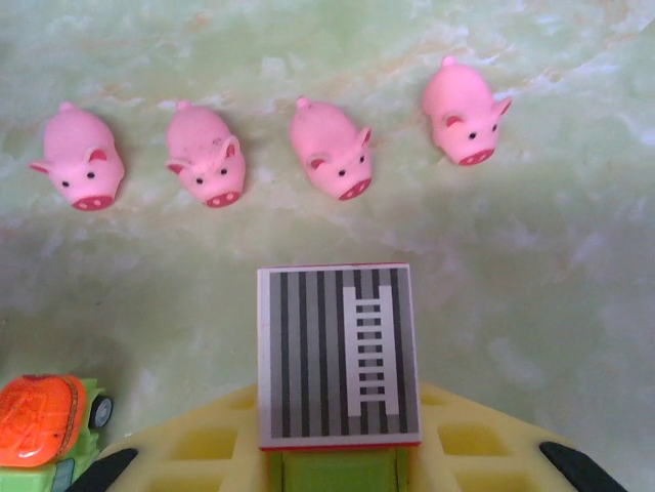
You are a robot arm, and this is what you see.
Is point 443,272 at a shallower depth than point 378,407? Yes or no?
No
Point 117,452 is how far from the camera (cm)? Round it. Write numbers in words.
Six centimetres
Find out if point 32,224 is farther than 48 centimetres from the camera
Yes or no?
No
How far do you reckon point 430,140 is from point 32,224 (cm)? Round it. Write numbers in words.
Twenty centimetres
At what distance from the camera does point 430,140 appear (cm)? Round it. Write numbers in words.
Twenty centimetres
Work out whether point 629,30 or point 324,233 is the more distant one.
Point 629,30
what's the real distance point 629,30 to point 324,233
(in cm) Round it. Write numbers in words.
Twenty-one centimetres
